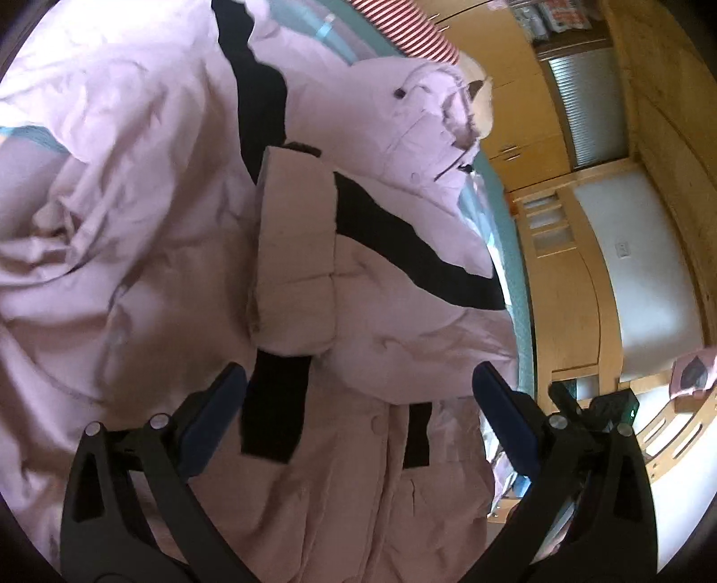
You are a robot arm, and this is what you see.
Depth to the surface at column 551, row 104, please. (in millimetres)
868
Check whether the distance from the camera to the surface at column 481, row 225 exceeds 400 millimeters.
Yes.
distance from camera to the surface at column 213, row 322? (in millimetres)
112
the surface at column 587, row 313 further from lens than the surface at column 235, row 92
Yes.
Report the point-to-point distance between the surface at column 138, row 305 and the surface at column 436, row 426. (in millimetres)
271
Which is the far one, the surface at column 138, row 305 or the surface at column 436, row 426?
surface at column 436, row 426
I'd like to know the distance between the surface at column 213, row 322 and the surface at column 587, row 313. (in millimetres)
1470
